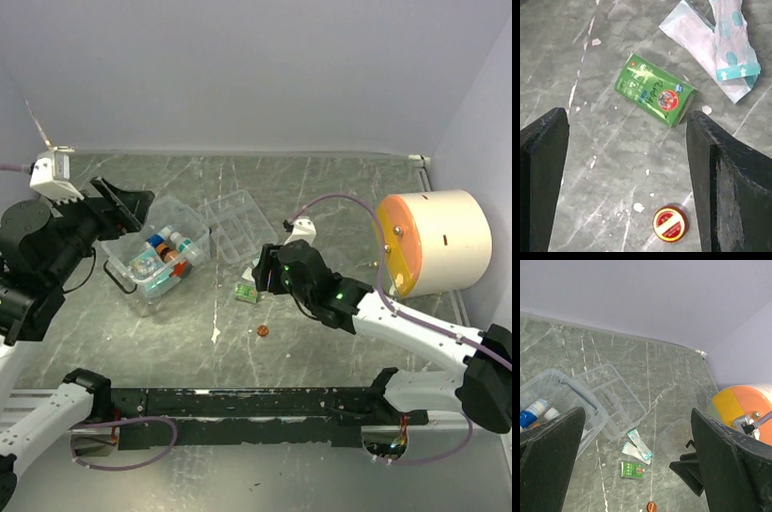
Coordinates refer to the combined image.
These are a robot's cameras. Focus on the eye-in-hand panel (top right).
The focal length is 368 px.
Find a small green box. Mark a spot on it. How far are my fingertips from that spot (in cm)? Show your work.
Where the fingertips would meet: at (633, 114), depth ~ 14.9 cm
Small green box: at (654, 91), depth ~ 27.5 cm
Ahead = object depth - fingertip depth = 27.5 - 14.9 = 12.6 cm
Right of the fingertips ~ 1.4 cm
Down from the fingertips ~ -0.3 cm
Total distance = sqrt(ahead**2 + right**2 + down**2) = sqrt(12.6**2 + 1.4**2 + (-0.3)**2) = 12.7 cm
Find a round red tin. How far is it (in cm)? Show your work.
Position in the image: (670, 224)
Edges: (662, 240), (678, 207)
Apparent size = sqrt((678 - 662)**2 + (240 - 207)**2) = 37 px
Real size ~ 2.8 cm
Depth = focal length * real size / apparent size = 368 * 2.8 / 37 = 27.8 cm
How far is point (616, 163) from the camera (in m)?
0.302
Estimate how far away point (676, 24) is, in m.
0.294
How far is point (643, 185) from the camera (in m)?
0.292
